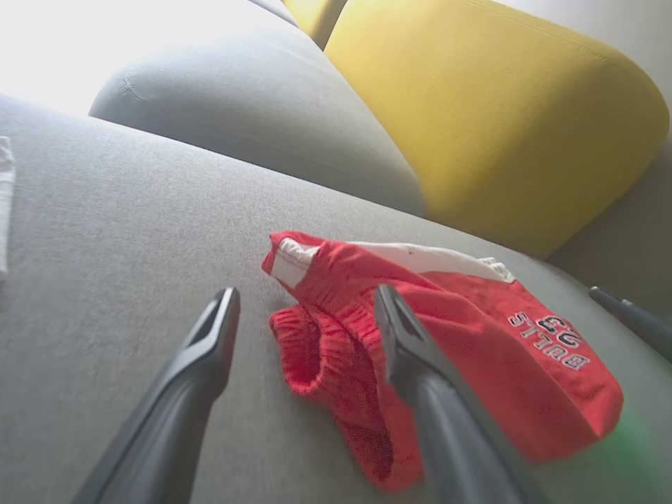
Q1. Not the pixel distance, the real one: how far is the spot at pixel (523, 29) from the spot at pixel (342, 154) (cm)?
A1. ~43.4 centimetres

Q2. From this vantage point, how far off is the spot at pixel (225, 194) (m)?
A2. ~0.265 metres

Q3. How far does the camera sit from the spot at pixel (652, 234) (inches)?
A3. ~26.7 inches

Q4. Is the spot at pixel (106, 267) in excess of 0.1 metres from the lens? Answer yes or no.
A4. Yes

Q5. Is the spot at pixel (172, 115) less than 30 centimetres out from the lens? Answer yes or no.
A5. No

